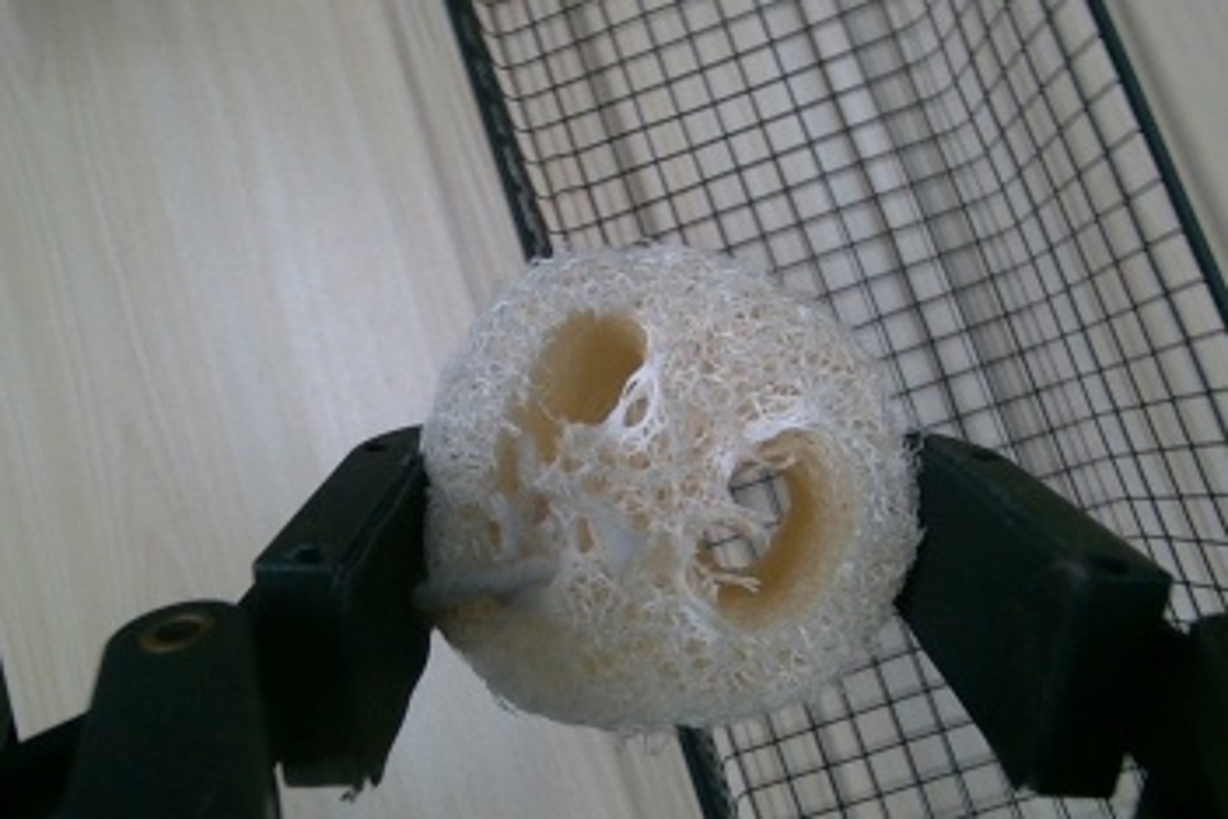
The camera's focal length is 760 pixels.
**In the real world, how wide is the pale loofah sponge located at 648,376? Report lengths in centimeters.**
I'd put it at 5.6 cm.

